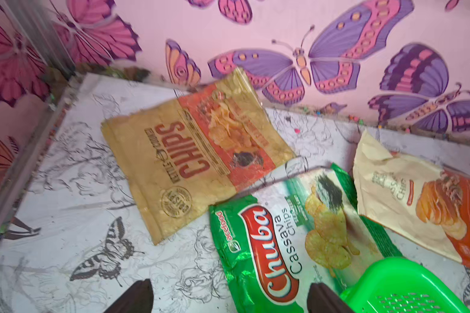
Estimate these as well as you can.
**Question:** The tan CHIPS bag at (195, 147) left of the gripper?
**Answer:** Yes

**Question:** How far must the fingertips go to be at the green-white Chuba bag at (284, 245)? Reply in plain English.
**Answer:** approx 9.6 inches

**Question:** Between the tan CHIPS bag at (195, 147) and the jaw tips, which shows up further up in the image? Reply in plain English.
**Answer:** The tan CHIPS bag at (195, 147) is further up in the image.

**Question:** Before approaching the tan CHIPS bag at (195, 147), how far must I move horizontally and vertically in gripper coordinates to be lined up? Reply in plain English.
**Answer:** Move the gripper 2.5 inches left and 1.1 inches down.

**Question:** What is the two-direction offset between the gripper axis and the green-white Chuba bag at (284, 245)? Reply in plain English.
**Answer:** It's 3.2 inches right and 5.7 inches down.

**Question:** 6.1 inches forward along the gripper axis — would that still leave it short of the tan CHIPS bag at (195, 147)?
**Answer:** Yes

